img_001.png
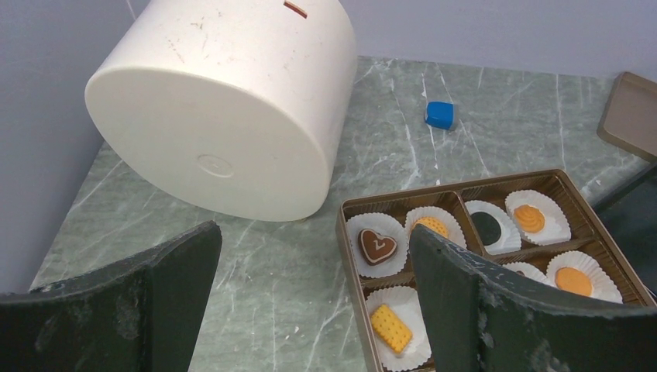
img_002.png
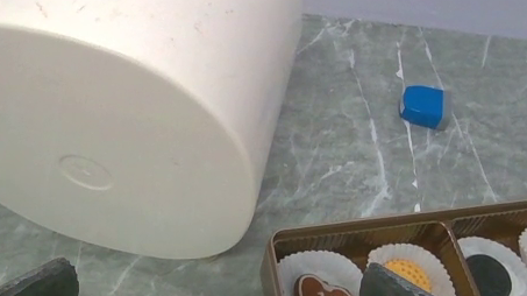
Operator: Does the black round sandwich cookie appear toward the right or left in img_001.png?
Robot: right
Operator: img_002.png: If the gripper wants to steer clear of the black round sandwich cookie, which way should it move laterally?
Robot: left
